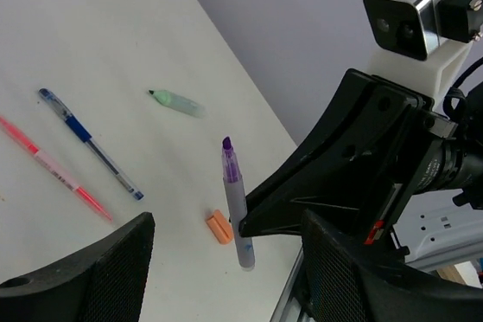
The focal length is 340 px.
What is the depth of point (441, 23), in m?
0.181
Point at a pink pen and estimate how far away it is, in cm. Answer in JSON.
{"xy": [46, 161], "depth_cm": 31.4}
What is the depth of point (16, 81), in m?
0.334
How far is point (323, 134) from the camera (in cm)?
21.7
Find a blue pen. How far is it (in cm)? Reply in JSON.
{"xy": [63, 112], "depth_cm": 35.2}
